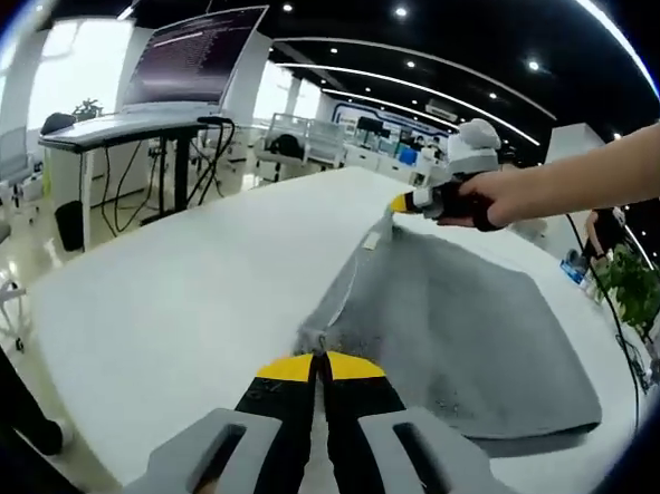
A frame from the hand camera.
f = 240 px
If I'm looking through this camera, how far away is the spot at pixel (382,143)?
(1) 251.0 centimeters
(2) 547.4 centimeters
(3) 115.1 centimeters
(2)
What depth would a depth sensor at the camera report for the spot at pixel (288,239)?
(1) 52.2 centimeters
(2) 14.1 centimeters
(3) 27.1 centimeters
(3)
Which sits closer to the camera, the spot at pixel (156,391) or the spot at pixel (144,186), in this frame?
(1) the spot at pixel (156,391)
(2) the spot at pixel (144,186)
(1)
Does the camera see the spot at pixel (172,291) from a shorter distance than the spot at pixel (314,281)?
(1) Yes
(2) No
(1)
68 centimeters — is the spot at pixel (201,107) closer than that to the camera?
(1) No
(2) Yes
(2)
